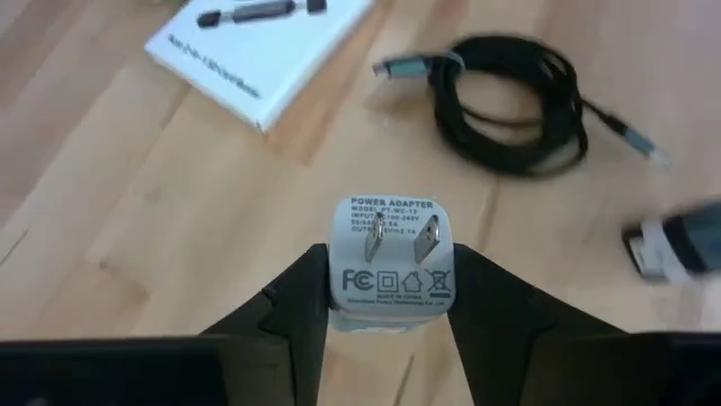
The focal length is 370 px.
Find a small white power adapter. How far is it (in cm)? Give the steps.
Pixel: (392, 254)
Edge pixels: (329, 263), (454, 263)
Apparent size = 454 - 329 = 125 px
True size ≈ 3.2 cm
Distance from the camera = focal length * true size / apparent size = 370 * 3.2 / 125 = 9.5 cm
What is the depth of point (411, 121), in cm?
21.5
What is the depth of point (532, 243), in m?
0.196
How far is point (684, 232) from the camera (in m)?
0.164
